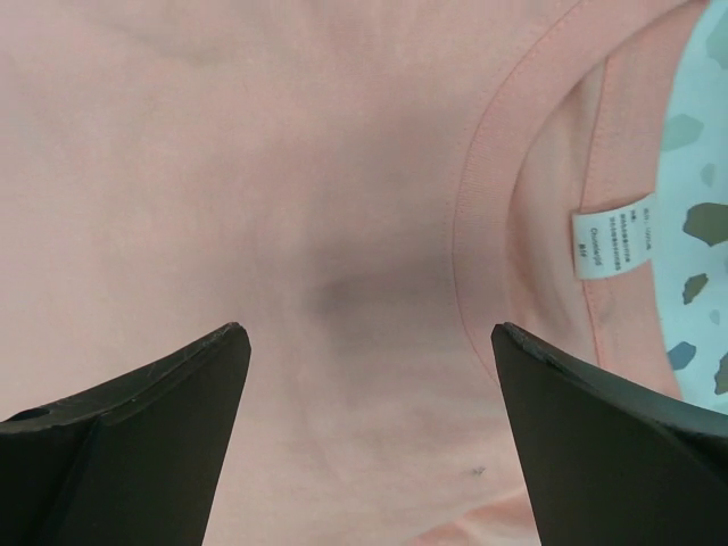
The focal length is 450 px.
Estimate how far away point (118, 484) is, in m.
0.075
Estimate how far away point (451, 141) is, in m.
0.162
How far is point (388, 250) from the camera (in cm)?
17.7
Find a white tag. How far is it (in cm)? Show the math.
Location: (612, 239)
Edges: (574, 250), (654, 229)
Apparent span = √((654 − 574)² + (250 − 229)²) = 83 px
Real span ≈ 3.0 cm
Depth = focal length × real span / apparent span = 450 × 3.0 / 83 = 16.3 cm
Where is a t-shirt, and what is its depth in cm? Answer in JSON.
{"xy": [355, 179], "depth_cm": 16.8}
